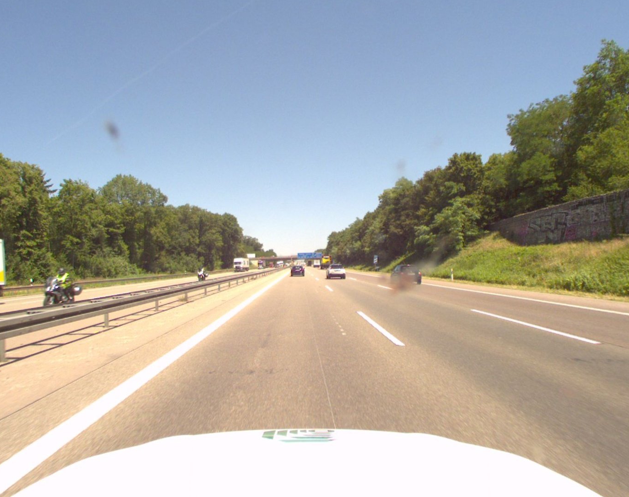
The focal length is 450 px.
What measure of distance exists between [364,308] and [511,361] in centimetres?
836

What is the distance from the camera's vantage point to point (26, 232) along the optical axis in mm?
65772

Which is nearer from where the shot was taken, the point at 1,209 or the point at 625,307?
the point at 625,307

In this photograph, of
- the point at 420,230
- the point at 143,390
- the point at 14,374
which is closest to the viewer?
the point at 143,390

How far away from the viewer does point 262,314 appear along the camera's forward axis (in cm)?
1367

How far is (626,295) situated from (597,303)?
16.9 feet

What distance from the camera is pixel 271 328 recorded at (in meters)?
10.6

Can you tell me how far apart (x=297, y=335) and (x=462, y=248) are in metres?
47.3

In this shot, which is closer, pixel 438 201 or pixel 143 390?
pixel 143 390

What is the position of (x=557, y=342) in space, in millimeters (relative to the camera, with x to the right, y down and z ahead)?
(4536, 1758, 8594)

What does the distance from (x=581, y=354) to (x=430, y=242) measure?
159 ft

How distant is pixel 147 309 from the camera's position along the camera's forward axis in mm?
15695

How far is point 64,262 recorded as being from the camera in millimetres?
72415

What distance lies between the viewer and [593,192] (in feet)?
115

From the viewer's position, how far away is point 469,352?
770 cm

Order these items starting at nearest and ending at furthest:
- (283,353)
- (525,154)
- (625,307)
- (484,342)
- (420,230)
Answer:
(283,353) < (484,342) < (625,307) < (525,154) < (420,230)

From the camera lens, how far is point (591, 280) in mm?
23144

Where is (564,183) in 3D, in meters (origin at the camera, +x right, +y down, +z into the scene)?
(24.19, -6.25, 44.93)

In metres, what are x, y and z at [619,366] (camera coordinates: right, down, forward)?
(4.41, 1.69, 6.67)

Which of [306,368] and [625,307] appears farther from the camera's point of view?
[625,307]

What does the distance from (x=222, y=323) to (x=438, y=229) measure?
163 feet

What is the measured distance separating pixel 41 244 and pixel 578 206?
234ft

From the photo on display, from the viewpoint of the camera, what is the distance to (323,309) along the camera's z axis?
49.5 feet
